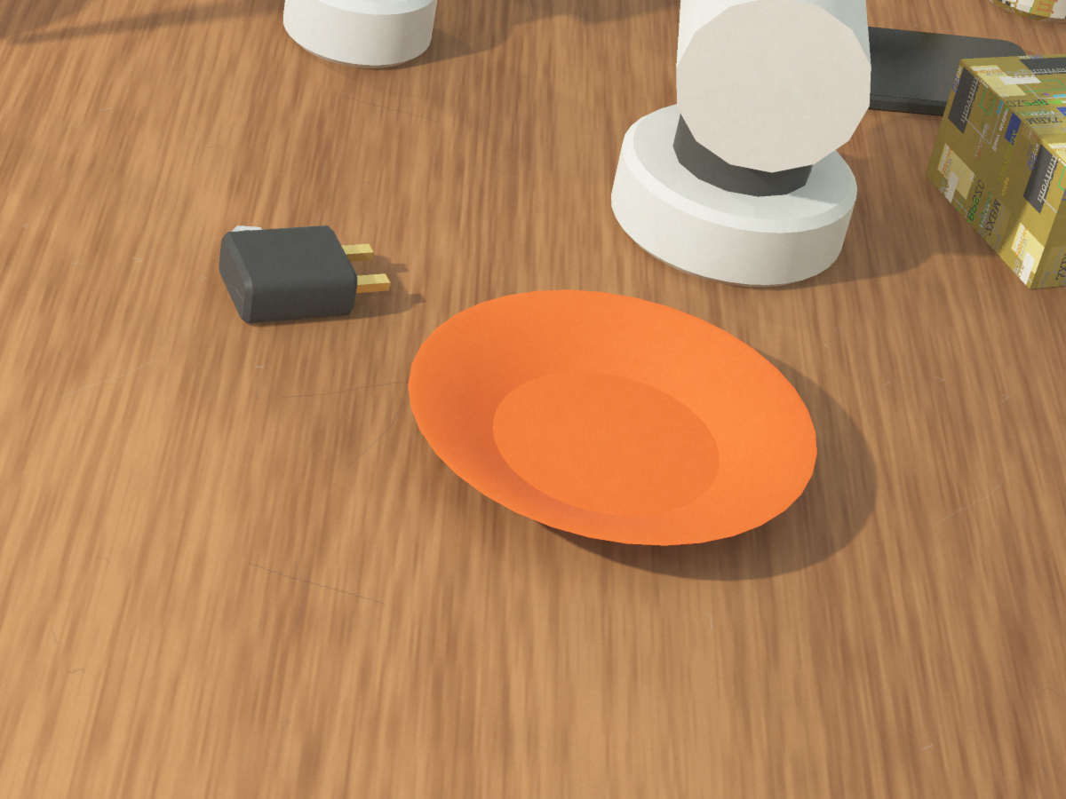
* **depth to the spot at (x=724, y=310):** 98.5 cm
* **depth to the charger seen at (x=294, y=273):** 91.4 cm
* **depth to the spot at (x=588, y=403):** 90.8 cm
